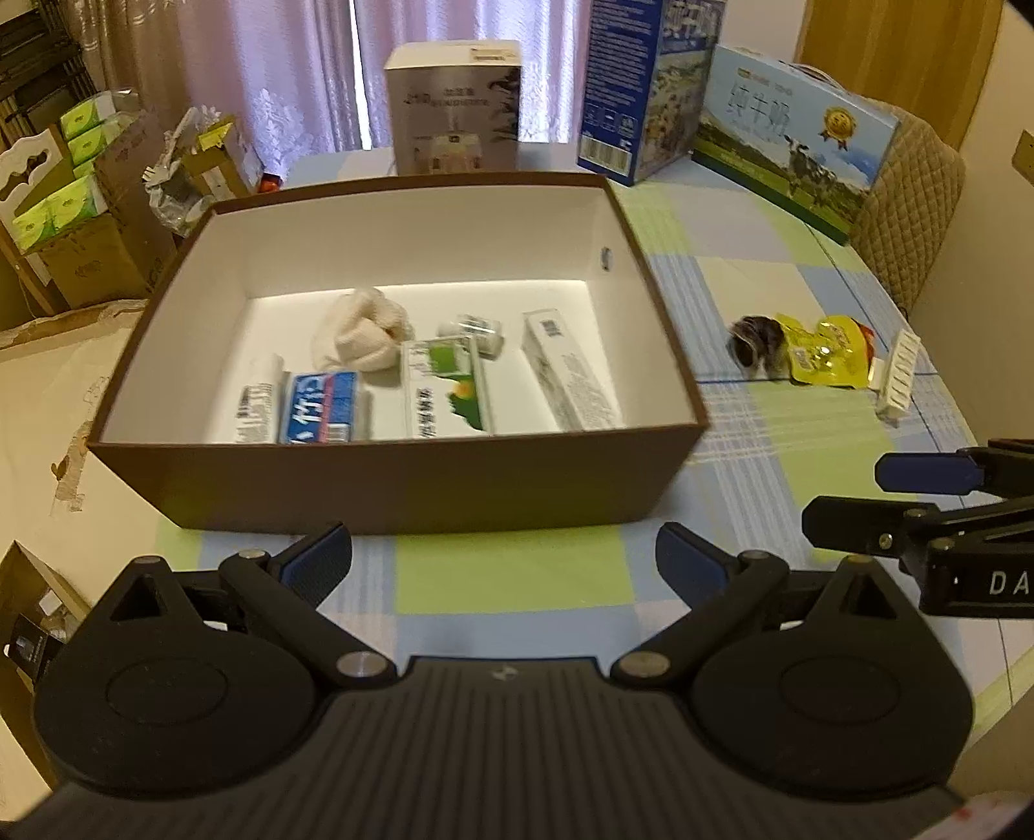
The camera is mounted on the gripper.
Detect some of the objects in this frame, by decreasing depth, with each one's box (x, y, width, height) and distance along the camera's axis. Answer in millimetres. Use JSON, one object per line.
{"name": "blue milk carton box", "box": [694, 45, 204, 199], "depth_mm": 474}
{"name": "blue milk carton box", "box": [578, 0, 147, 186], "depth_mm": 424}
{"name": "white cardboard box", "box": [385, 40, 137, 135], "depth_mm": 404}
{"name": "brown open box", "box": [88, 173, 619, 361], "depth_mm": 401}
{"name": "yellow snack packet", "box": [775, 314, 94, 75], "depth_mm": 389}
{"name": "small white bottle", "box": [438, 314, 65, 45], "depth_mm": 371}
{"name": "beige cloth", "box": [312, 288, 100, 84], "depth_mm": 336}
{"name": "small white bottle", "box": [235, 353, 49, 91], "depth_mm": 330}
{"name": "white cardboard box", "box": [522, 309, 96, 122], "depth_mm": 320}
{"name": "blue soap box", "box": [281, 371, 79, 73], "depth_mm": 318}

